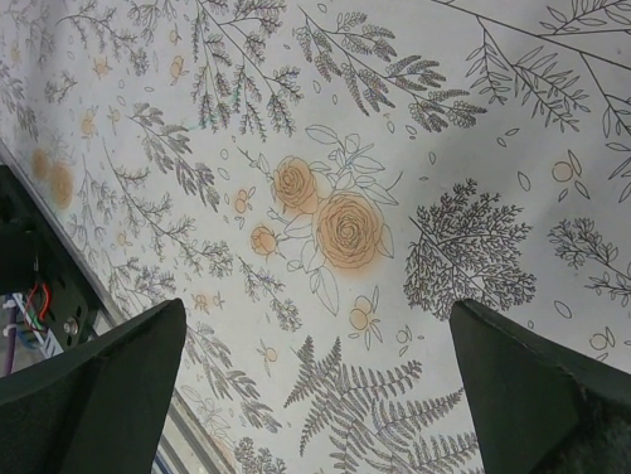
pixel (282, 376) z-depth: 28.0cm
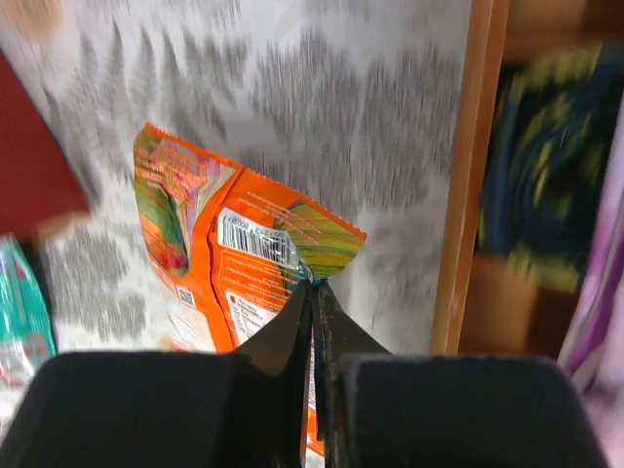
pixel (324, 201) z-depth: 22.6cm
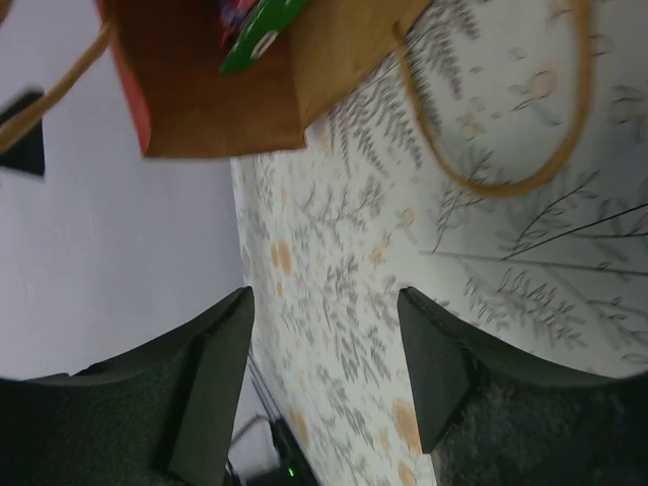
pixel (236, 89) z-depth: 27.0cm
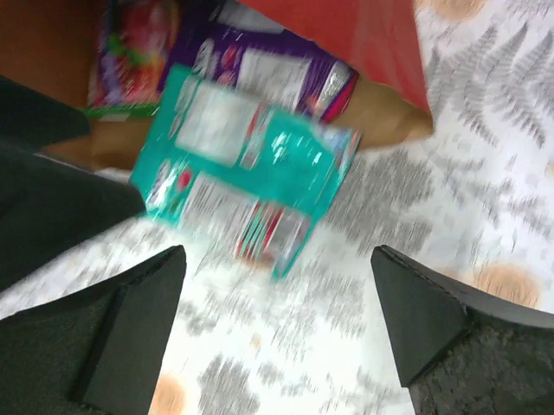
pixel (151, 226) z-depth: 33.8cm
